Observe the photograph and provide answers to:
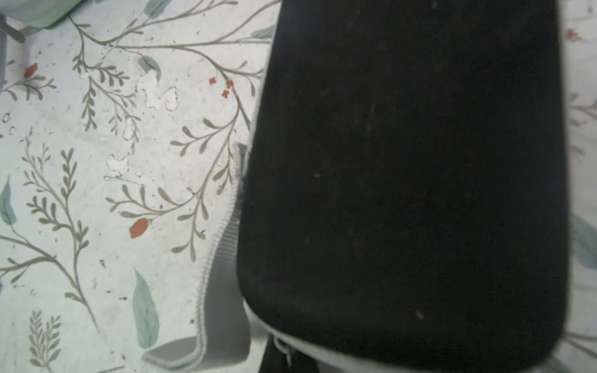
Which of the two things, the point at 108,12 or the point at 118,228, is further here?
the point at 108,12

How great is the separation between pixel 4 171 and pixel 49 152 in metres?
0.033

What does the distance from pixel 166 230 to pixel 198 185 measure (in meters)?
0.023

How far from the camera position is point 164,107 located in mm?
137

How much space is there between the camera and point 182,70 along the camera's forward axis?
5.48 inches

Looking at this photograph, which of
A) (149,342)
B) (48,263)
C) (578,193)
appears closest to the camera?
(578,193)

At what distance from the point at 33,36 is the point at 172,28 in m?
0.108

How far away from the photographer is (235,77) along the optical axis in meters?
0.131

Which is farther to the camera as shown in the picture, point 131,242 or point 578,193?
point 131,242

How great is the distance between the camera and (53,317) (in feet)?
0.408

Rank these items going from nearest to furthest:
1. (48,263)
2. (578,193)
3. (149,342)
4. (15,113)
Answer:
(578,193) → (149,342) → (48,263) → (15,113)

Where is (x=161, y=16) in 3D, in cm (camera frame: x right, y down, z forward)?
(-7.6, -8.8, 15.1)

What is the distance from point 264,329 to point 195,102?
99mm

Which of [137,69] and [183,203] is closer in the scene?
[183,203]

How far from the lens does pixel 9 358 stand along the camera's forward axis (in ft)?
0.409

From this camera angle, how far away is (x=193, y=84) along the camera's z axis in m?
0.136

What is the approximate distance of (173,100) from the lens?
136mm

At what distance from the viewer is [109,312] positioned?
4.67 inches

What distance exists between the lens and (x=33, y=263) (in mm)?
134

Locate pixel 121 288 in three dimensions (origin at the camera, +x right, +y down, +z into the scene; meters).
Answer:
(-0.078, 0.042, 0.120)

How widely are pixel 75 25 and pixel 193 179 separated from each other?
0.134 meters

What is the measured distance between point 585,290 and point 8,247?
0.800 ft

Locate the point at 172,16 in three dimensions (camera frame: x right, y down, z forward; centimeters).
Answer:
(-6.9, -8.7, 15.0)
